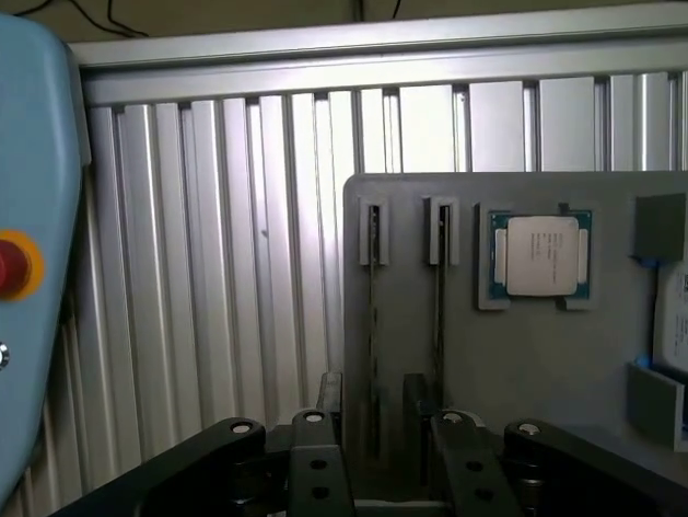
Operator: i need the depth for the ribbed aluminium table at pixel (x=211, y=272)
[centimetres]
Robot: 25.7 centimeters.
Operator: Please report the distance between the lens and the grey holder plate at pixel (x=516, y=359). [centimetres]
Robot: 24.5 centimeters.
Operator: Compute the norm of the vector from the ribbed aluminium table at pixel (x=211, y=272) to the spot at pixel (x=181, y=416). [centimetres]
Robot: 9.2 centimeters.
Operator: Tell me the distance from the viewpoint to the processor chip at pixel (x=540, y=256). [centimetres]
Robot: 22.8 centimeters.
Operator: distance from camera to the red button at pixel (x=8, y=265), in centimetres?
Robot: 20.6 centimeters.
